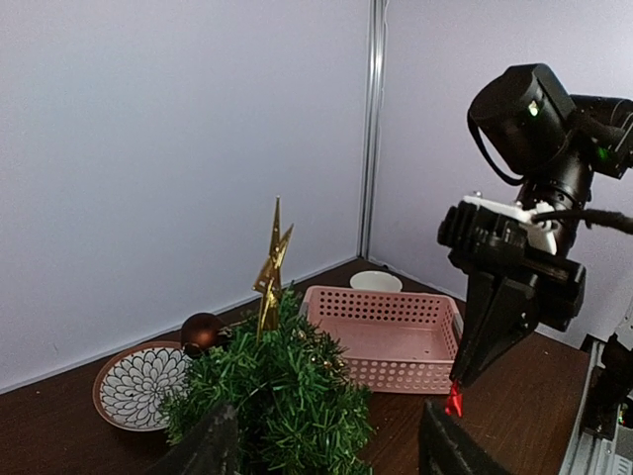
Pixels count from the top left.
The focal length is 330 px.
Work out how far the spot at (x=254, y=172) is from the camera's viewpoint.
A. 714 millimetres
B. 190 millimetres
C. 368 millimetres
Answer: A
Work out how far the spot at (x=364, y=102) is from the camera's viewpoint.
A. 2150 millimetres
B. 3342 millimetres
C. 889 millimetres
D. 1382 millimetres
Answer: C
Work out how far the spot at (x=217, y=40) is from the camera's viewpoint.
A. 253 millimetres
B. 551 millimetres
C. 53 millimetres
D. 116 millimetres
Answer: B
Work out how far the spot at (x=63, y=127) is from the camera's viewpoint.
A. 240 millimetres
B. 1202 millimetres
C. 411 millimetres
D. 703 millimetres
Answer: C
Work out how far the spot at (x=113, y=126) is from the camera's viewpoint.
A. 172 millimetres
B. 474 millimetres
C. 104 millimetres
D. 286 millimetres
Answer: B
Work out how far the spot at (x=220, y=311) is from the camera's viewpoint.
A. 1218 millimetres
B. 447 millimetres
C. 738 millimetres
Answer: C
